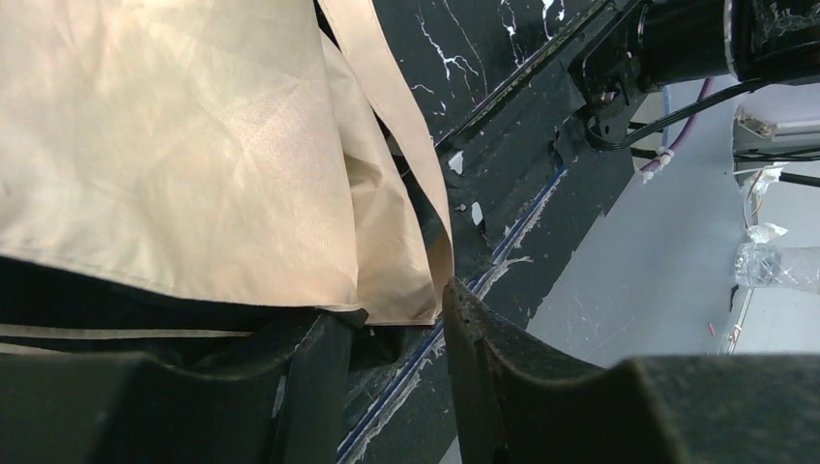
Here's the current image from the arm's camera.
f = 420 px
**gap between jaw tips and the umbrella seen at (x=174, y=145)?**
0.082m

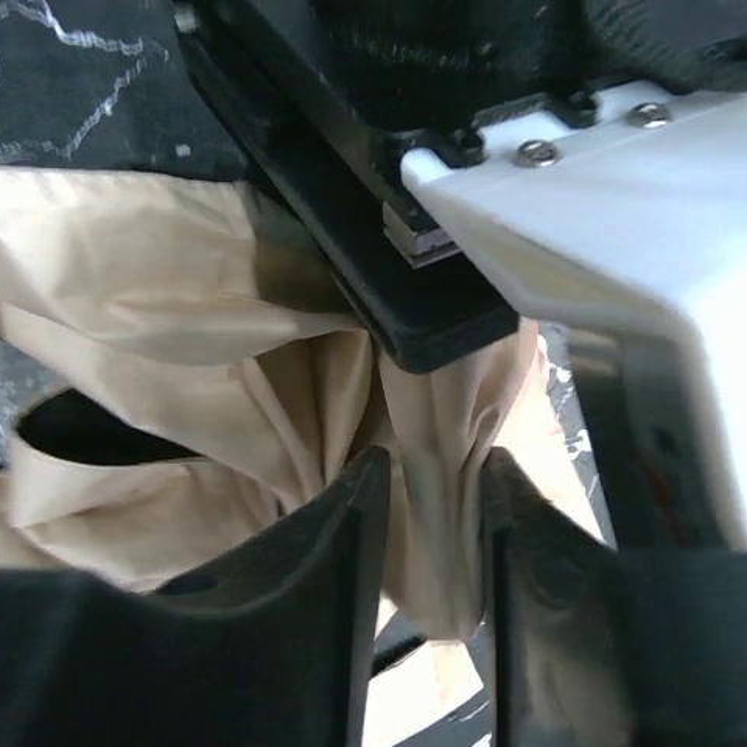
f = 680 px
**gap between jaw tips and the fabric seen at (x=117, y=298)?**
0.076m

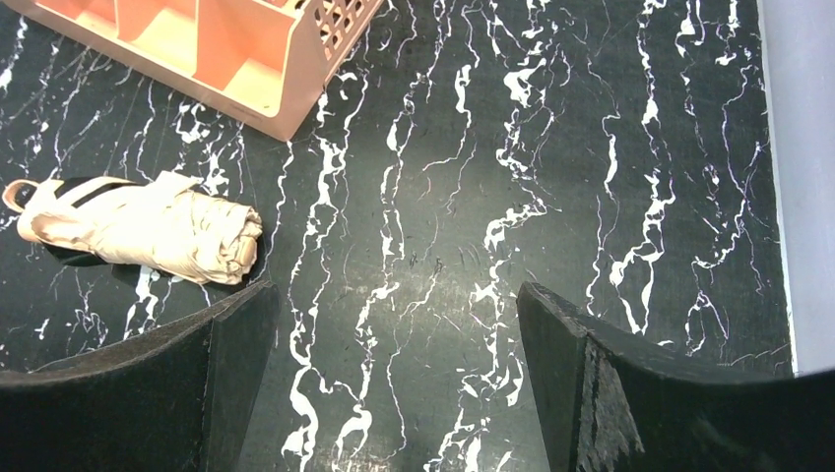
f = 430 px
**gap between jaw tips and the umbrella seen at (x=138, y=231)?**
0.248m

